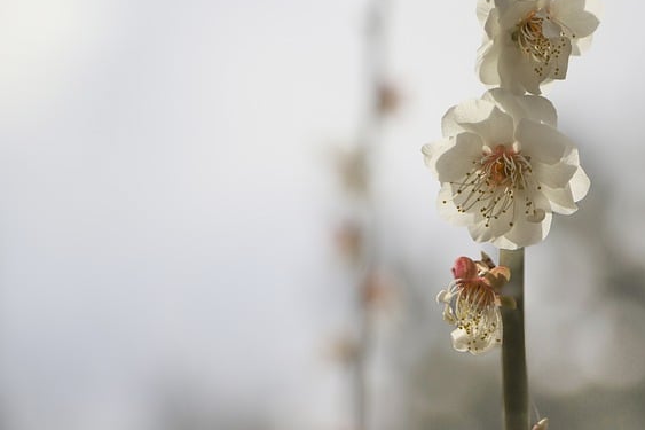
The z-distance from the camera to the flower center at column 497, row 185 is 9.4 inches.
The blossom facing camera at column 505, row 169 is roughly 0.9 inches across.
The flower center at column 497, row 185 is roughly 0.5 inches across.
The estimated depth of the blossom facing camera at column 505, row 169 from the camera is 9.4 inches.
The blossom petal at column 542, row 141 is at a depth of 9.0 inches.
